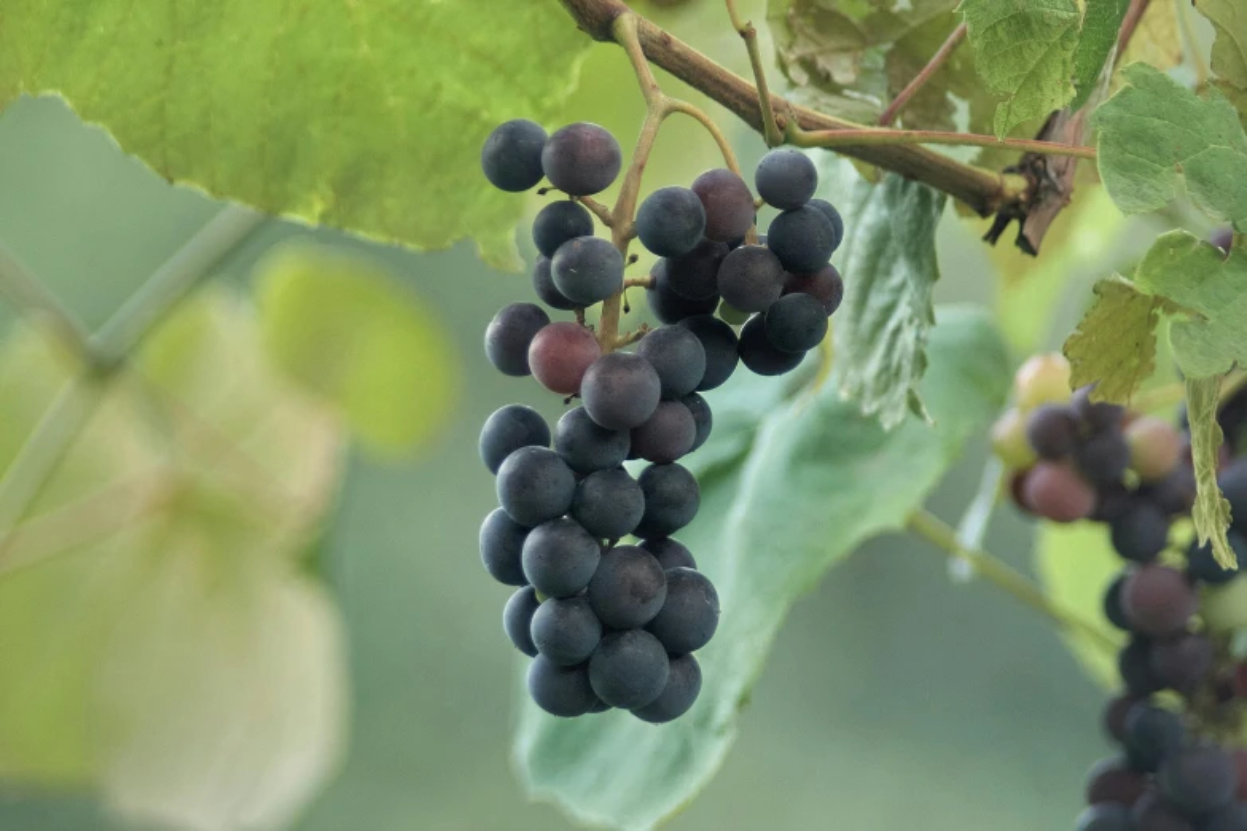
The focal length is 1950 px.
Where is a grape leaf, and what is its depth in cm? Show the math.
Location: (884, 288)
Edges: (884, 180), (887, 425)
Size in pixels = sqrt((887 - 884)**2 + (425 - 180)**2) = 245 px
True size ~ 5.6 cm
Distance from the camera = focal length * true size / size in pixels = 1950 * 5.6 / 245 = 44.6 cm
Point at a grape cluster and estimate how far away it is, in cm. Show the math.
Location: (633, 411)
Edges: (570, 712), (676, 191)
Size in pixels = sqrt((676 - 570)**2 + (712 - 191)**2) = 532 px
True size ~ 9.6 cm
Distance from the camera = focal length * true size / size in pixels = 1950 * 9.6 / 532 = 35.2 cm
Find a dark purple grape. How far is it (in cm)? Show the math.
Location: (535, 486)
Edges: (497, 478), (574, 492)
Size in pixels = sqrt((574 - 497)**2 + (492 - 478)**2) = 78 px
True size ~ 1.4 cm
Distance from the camera = focal length * true size / size in pixels = 1950 * 1.4 / 78 = 35.0 cm
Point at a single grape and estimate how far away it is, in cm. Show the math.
Location: (687, 612)
Edges: (677, 653), (696, 572)
Size in pixels = sqrt((696 - 677)**2 + (653 - 572)**2) = 83 px
True size ~ 1.5 cm
Distance from the camera = focal length * true size / size in pixels = 1950 * 1.5 / 83 = 35.2 cm
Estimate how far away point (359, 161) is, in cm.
42.9
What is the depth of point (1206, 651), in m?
0.50
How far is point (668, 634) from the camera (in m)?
0.35
